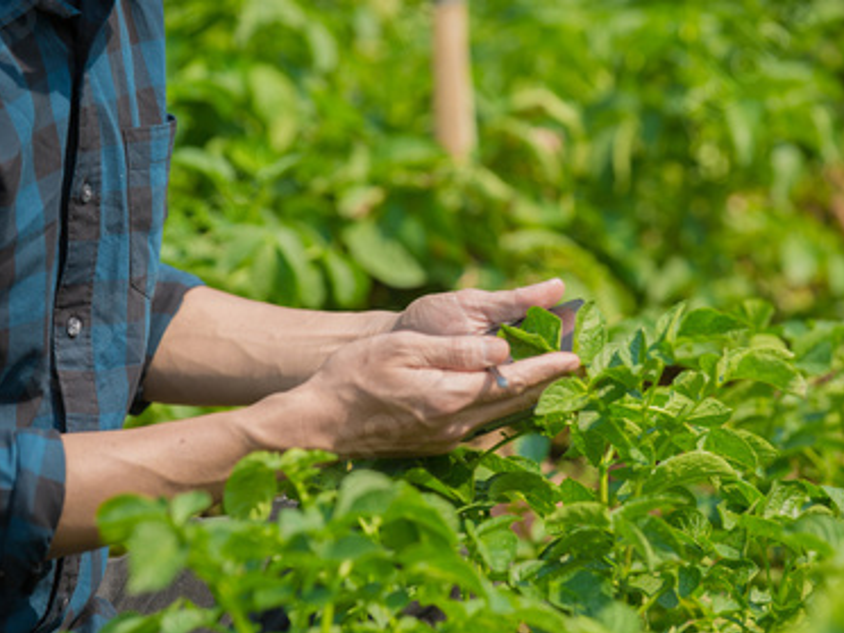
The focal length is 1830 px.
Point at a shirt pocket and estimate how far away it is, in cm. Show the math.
Location: (148, 198)
Endpoints: (144, 293), (153, 125)
Size in pixels = √((153 − 144)² + (293 − 125)²) = 168 px
Physical size ≈ 12.5 cm
Depth = focal length × physical size ÷ size in pixels = 1830 × 12.5 ÷ 168 = 136.2 cm
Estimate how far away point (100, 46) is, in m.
1.294
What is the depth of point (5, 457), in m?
1.155
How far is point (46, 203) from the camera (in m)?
1.249
